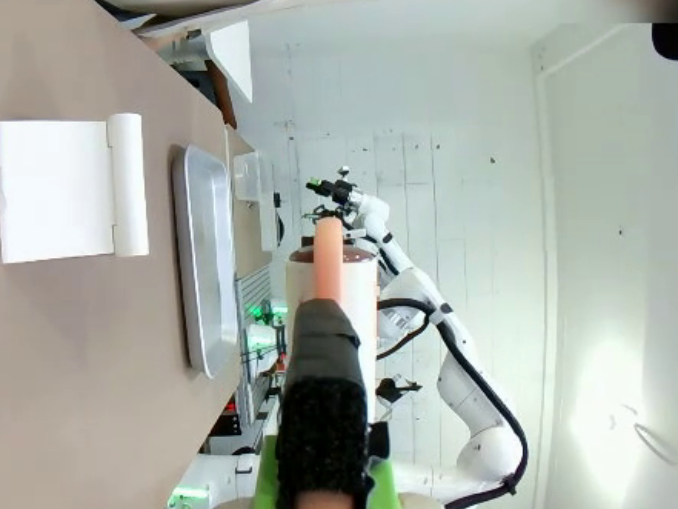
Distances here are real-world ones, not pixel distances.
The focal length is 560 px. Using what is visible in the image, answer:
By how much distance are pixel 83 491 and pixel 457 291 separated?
12.121 feet

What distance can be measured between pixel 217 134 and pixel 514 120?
3.204 meters

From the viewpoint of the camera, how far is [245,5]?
69.2cm

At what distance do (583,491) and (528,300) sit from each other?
4.604 ft

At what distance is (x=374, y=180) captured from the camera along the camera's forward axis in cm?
396.0

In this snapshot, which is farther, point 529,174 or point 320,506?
point 529,174

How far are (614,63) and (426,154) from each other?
1538 millimetres

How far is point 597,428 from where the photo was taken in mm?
3114

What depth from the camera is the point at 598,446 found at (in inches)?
121.08

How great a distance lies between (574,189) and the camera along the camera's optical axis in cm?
342.1

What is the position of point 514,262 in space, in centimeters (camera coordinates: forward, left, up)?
(389.3, -126.4, -4.6)

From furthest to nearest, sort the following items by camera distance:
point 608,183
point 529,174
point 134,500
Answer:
1. point 529,174
2. point 608,183
3. point 134,500

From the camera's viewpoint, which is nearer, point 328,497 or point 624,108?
point 328,497

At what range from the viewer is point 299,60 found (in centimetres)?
394.3

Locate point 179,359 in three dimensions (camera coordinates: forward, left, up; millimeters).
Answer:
(745, 221, -145)

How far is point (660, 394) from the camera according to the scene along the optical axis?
243.5 centimetres

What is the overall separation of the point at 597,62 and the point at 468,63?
1.121m

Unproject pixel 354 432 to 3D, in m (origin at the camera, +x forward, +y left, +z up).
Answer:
(0.111, -0.004, -0.036)

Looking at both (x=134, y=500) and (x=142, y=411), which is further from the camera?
(x=142, y=411)

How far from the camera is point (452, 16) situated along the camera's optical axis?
11.127 feet

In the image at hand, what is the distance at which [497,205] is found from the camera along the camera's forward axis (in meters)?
3.886

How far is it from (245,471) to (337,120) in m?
3.239

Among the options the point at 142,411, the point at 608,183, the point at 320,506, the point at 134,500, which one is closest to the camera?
the point at 320,506
